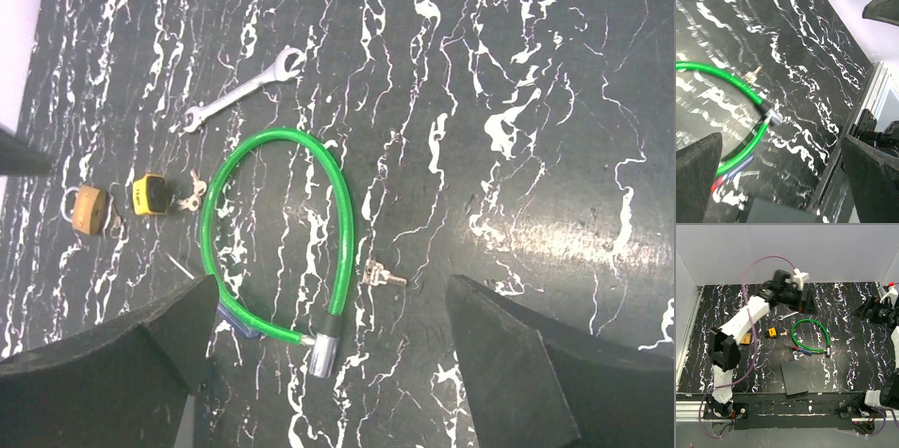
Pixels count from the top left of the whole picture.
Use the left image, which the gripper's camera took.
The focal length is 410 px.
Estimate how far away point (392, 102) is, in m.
0.38
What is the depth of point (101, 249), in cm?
58.2
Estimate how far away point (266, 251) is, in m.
0.43
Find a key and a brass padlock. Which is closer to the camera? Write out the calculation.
Key: pixel (198, 188), depth ≈ 49.1 cm
Brass padlock: pixel (88, 209), depth ≈ 57.8 cm
Compare the depths: 49.1 < 57.8
Closer to the camera: key
